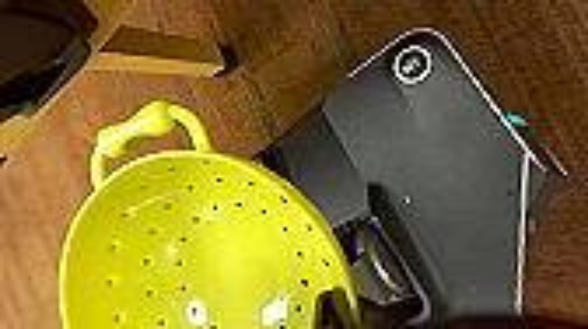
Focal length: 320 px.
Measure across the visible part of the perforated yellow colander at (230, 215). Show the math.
Real size ≈ 11.6 cm
Edges: (78, 215), (320, 215)
Size in pixels = 320 - 78 = 242 px
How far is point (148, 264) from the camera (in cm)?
16.7
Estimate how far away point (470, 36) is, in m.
0.68
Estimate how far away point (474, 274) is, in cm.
47.3
